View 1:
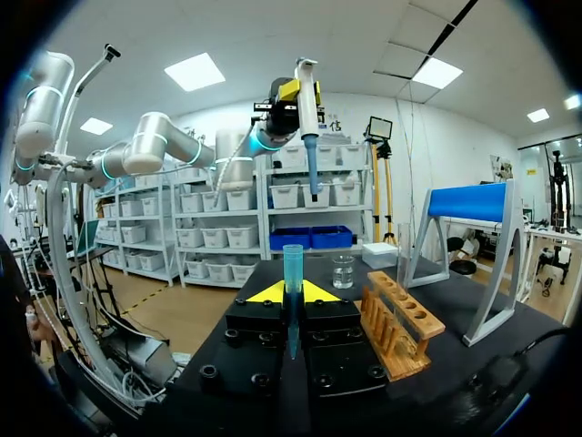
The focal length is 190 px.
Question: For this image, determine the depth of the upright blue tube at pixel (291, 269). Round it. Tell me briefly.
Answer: The upright blue tube at pixel (291, 269) sits about 10 cm away.

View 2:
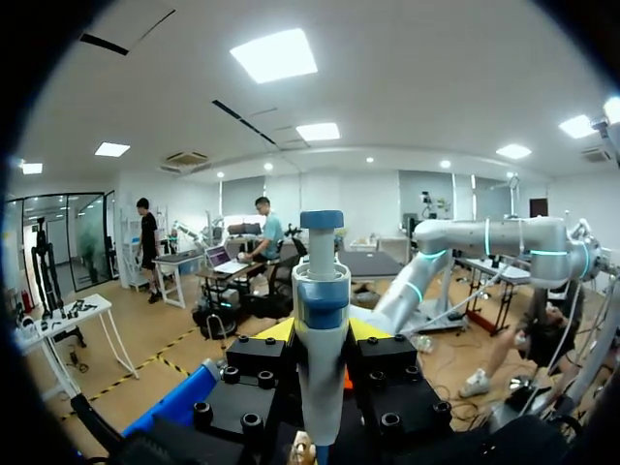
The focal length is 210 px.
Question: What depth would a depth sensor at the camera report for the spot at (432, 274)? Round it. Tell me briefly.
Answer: Its depth is about 54 cm.

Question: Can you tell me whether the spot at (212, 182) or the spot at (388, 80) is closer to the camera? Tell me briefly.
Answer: Should be the spot at (388, 80).

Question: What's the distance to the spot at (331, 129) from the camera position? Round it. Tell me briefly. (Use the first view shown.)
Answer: 243 cm from the camera.

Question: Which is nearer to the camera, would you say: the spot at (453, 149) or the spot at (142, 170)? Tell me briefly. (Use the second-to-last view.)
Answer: That's the spot at (142, 170).

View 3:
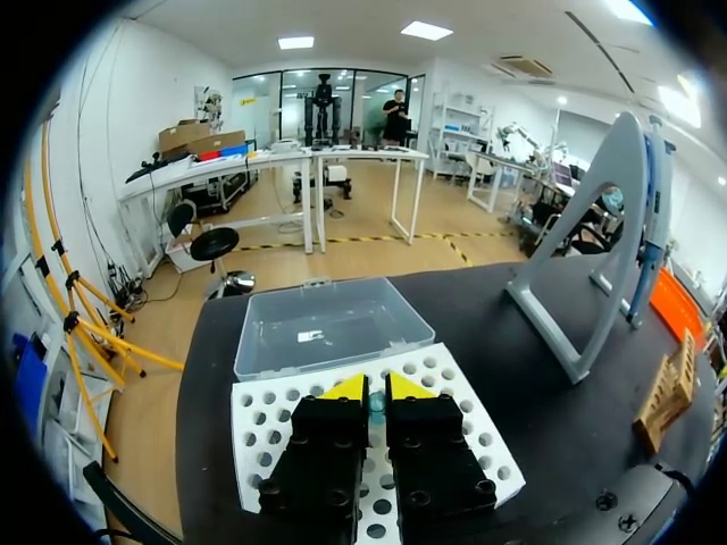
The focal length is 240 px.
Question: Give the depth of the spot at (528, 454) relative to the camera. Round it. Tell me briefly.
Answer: Roughly 13 cm from the viewpoint.

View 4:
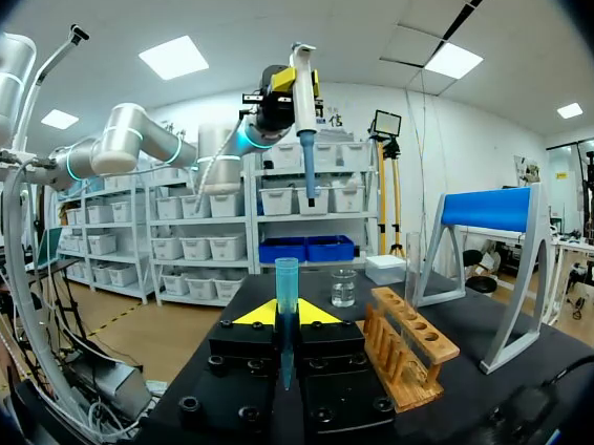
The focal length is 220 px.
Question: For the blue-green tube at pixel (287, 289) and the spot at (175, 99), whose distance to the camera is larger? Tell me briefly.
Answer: The spot at (175, 99) is further.

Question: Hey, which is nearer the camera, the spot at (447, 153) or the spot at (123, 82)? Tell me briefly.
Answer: That's the spot at (123, 82).

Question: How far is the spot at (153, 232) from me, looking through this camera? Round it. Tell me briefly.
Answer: Approximately 240 cm.

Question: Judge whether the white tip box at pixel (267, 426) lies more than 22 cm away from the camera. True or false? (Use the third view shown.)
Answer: false

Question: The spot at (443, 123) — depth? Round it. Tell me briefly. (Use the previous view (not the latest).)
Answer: Approximately 349 cm.

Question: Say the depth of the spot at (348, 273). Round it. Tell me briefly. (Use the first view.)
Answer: Depth: 50 cm.

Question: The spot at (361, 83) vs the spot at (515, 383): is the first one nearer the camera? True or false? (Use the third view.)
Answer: false

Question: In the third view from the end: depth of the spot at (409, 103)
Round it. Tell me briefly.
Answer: Roughly 185 cm from the viewpoint.

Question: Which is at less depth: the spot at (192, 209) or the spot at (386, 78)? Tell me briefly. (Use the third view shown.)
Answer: The spot at (192, 209) is nearer the lens.

